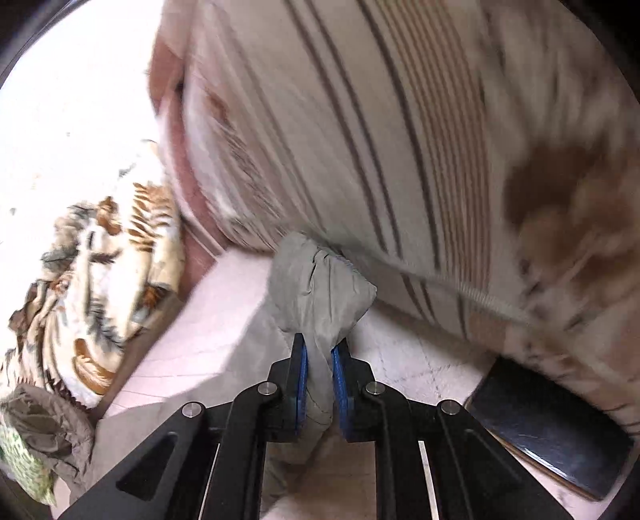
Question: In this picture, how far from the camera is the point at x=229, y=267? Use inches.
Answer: 17 inches

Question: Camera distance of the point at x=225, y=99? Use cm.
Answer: 16 centimeters

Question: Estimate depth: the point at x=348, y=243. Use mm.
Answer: 163 millimeters

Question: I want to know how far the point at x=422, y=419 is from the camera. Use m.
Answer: 0.06 meters

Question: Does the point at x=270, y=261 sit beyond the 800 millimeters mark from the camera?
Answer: No

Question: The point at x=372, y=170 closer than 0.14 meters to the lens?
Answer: Yes

